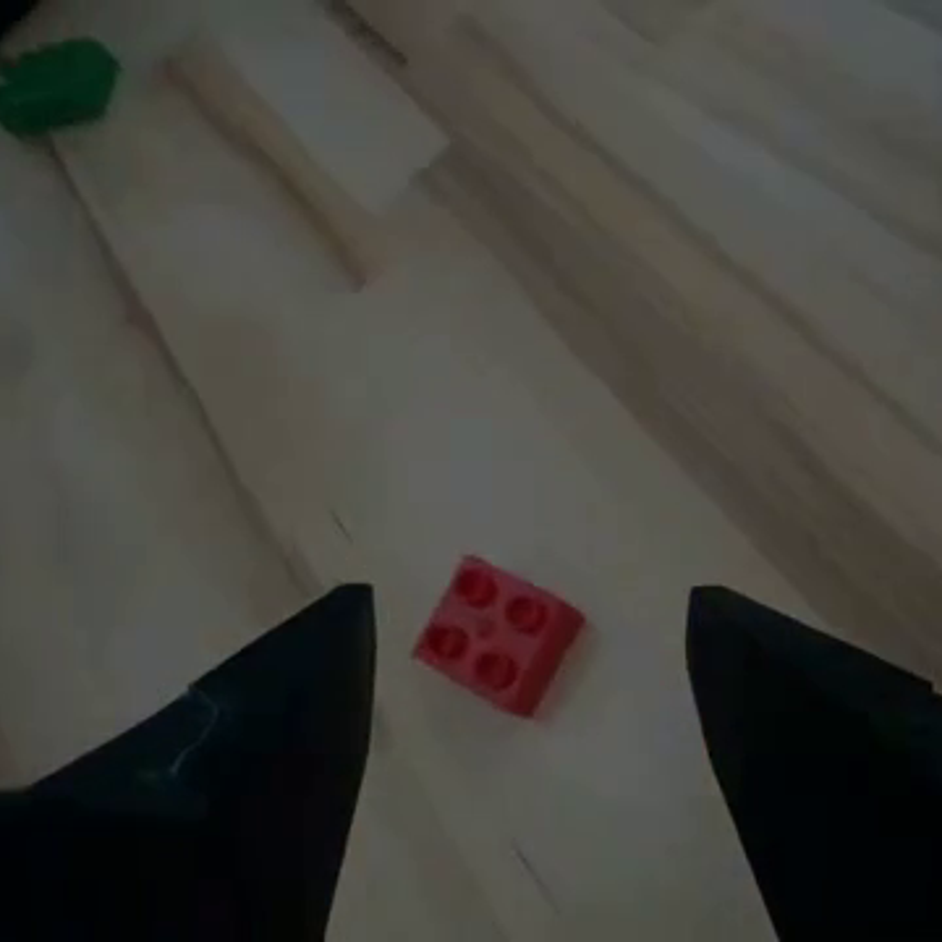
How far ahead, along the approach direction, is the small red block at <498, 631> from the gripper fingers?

0.094 m along the approach axis.

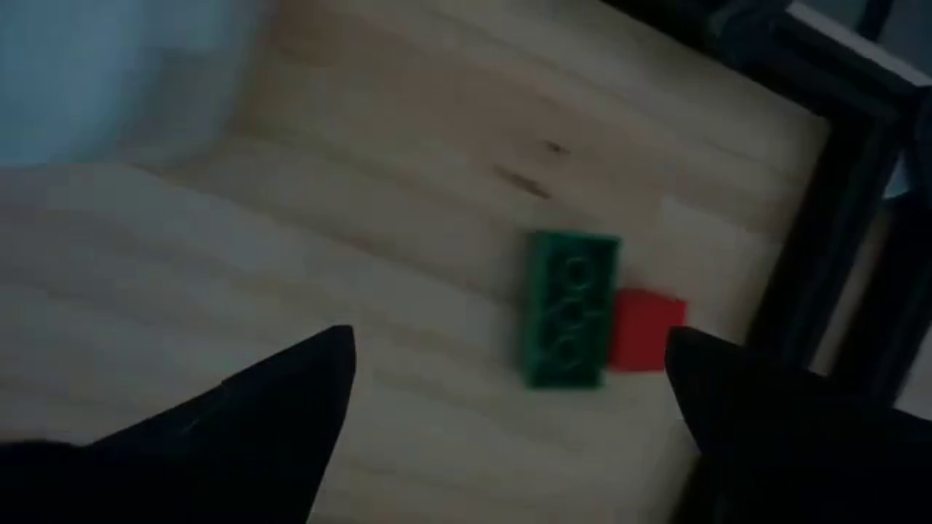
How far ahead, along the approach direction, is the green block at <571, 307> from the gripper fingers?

0.080 m along the approach axis.

